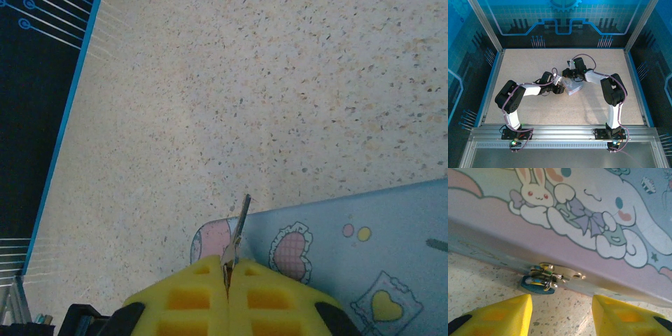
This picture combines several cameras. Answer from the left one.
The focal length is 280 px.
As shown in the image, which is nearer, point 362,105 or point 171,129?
point 362,105

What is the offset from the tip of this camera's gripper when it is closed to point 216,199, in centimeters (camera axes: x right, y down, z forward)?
(-0.8, -1.2, 12.5)

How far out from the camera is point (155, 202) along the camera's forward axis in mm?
276

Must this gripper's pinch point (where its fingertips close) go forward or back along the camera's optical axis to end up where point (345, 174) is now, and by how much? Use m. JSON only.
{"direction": "forward", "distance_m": 0.060}

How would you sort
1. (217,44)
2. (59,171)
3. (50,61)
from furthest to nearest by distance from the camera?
(50,61), (59,171), (217,44)

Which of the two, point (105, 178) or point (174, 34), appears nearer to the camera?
point (174, 34)

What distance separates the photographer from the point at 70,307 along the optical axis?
0.146 meters

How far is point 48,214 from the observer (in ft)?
1.681

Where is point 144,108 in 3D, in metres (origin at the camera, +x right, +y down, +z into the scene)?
(-0.096, -0.074, 0.323)

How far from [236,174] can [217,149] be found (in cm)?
3.1

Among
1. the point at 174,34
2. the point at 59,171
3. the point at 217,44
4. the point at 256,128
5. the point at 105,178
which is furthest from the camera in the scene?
the point at 59,171

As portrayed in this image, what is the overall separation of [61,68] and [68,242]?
1.190 feet

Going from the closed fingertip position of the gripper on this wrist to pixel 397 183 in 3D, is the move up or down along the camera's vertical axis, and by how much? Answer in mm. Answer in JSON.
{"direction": "up", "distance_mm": 28}

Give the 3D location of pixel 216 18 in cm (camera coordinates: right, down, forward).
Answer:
(-0.9, -14.3, 25.6)

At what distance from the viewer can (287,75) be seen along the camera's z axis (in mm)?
190

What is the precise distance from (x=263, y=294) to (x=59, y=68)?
2.115ft

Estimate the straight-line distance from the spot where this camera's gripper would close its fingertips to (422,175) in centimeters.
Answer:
10.3

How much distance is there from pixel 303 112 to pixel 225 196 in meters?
0.084

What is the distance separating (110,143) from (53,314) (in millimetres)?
282

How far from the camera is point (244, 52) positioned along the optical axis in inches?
8.75

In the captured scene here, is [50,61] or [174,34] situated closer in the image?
[174,34]

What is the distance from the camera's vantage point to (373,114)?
147 mm

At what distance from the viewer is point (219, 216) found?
0.698 feet

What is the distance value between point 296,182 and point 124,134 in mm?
249

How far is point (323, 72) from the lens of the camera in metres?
0.171

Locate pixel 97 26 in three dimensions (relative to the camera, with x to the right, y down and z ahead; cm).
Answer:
(-23.0, -26.0, 49.0)

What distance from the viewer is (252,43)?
21.8cm
